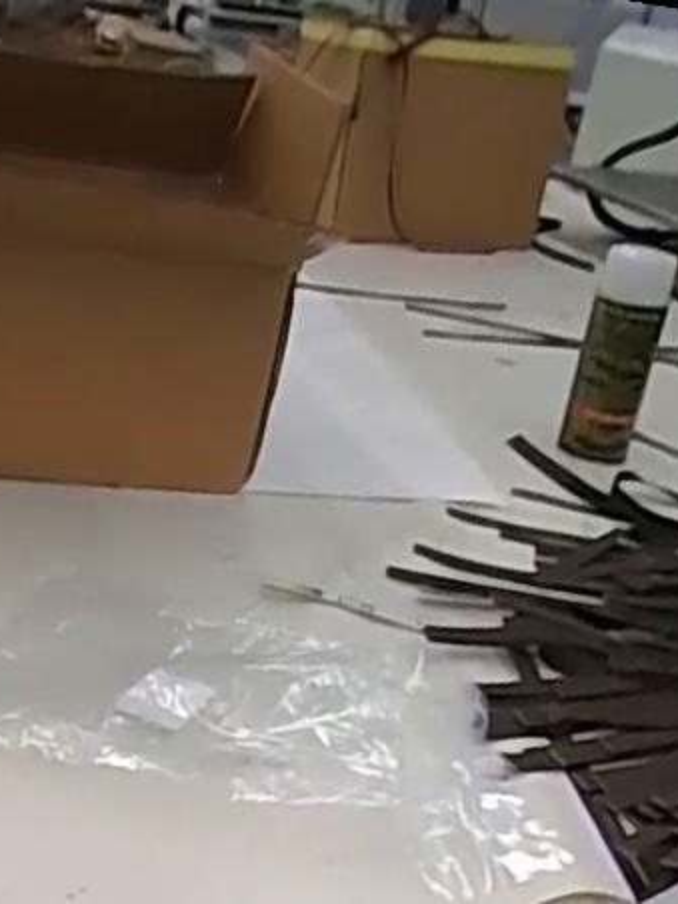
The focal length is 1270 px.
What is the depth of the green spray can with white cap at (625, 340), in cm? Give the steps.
Opposite edges: (643, 244), (590, 461)
Physical size ~ 19.6 cm
Apparent size = sqrt((643 - 590)**2 + (461 - 244)**2) = 223 px
Distance from the camera = focal length * physical size / apparent size = 1270 * 19.6 / 223 = 111.6 cm
